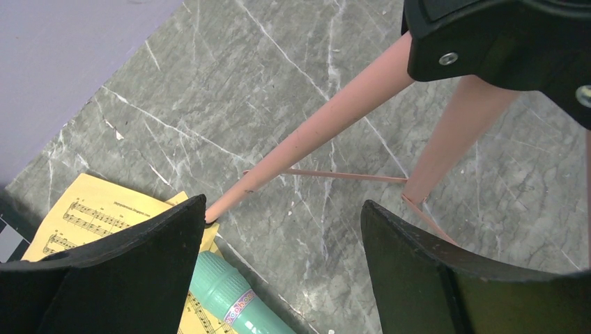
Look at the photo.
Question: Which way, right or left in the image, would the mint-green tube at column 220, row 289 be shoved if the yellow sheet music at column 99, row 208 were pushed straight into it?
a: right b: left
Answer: a

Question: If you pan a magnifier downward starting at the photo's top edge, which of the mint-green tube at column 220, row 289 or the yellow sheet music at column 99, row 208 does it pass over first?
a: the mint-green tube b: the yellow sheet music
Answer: b

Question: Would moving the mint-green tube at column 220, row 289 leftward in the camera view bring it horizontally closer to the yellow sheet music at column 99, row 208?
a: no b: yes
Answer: b

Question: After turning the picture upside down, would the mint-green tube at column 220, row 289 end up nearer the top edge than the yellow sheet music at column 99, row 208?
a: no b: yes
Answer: b

